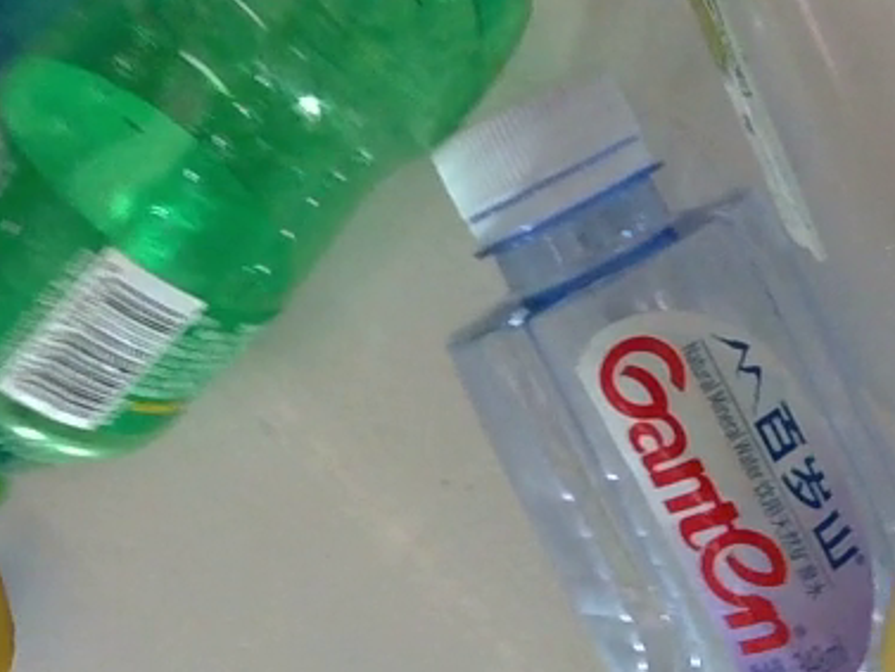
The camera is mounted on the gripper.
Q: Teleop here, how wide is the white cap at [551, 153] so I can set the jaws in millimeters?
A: 16
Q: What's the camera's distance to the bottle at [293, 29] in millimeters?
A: 133
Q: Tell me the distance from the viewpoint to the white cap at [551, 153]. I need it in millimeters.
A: 136
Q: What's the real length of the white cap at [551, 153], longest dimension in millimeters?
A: 30
